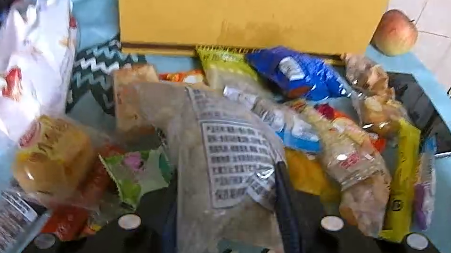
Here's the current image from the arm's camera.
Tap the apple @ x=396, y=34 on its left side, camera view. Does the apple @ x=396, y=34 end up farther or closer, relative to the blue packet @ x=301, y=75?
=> farther
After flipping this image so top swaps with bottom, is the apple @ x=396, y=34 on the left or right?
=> right
